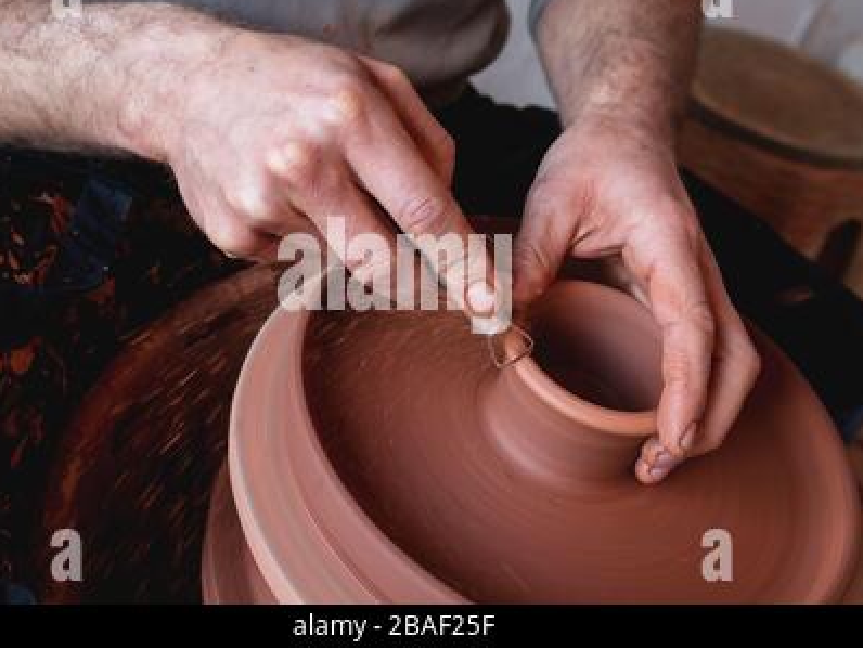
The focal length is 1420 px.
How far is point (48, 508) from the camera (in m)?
0.733
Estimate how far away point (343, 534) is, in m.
0.626
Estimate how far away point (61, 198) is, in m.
0.777
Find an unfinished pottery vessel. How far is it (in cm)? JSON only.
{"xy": [514, 471], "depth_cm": 69.5}
